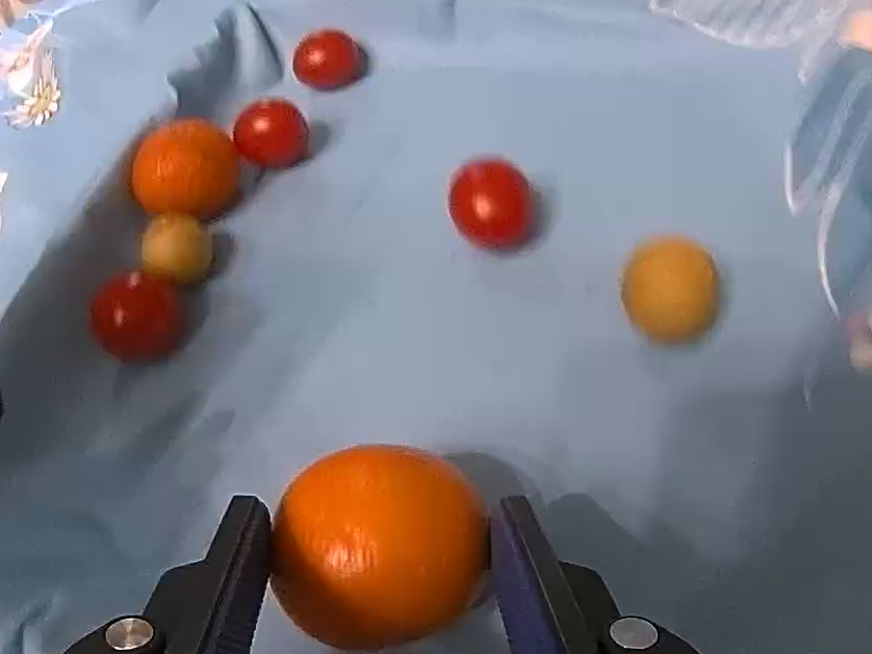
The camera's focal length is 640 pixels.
In this image, is the orange seen at (x=380, y=544) narrower than 20 millimetres? Yes or no?
=> no
